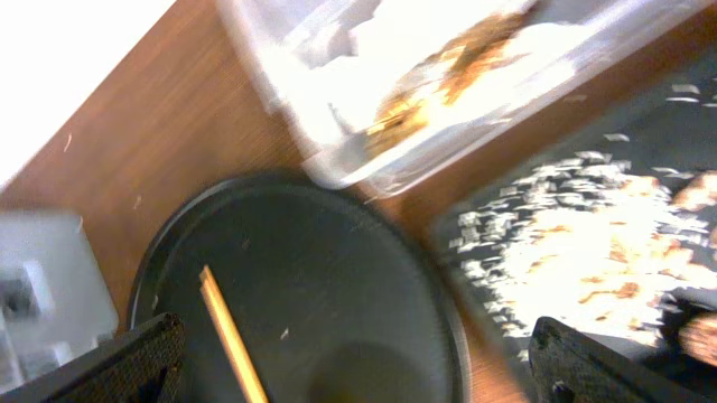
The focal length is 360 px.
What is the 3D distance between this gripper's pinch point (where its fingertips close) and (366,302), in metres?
0.236

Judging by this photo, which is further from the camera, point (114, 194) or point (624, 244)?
point (114, 194)

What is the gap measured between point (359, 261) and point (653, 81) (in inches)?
10.37

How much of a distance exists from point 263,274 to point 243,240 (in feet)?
0.135

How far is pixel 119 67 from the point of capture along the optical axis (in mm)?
444

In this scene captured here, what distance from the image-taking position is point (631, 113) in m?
0.263

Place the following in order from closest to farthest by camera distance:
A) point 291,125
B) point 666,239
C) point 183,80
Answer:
1. point 666,239
2. point 291,125
3. point 183,80

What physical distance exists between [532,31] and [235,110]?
0.937 feet

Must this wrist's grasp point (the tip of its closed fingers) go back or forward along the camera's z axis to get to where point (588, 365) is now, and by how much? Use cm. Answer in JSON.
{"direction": "back", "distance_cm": 2.3}

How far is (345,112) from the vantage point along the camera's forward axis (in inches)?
12.88

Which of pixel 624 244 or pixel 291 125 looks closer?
pixel 624 244

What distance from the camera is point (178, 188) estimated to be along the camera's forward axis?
0.406 m

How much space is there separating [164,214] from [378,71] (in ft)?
0.947

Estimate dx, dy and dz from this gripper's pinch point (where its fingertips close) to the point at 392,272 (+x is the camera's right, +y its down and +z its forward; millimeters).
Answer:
(33, 28, 221)

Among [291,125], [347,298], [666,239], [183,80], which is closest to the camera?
[666,239]

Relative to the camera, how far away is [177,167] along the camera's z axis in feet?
1.340

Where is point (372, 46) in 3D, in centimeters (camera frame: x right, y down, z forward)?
(1.5, -13.3, 31.1)

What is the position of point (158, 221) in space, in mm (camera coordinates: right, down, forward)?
(-226, 23, 415)

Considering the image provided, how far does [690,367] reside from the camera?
0.247 metres

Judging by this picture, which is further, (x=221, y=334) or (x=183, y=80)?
(x=183, y=80)

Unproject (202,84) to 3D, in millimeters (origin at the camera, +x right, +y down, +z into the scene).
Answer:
(-170, -129, 401)

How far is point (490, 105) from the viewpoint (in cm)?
28.9

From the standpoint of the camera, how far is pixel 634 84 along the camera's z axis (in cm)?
26.5

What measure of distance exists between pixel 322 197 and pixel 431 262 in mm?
115

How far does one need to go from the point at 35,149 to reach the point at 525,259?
0.615 m

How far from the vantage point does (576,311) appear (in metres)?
0.267

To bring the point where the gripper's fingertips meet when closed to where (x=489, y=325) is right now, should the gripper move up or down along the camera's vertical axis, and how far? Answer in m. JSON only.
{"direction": "down", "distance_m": 0.065}
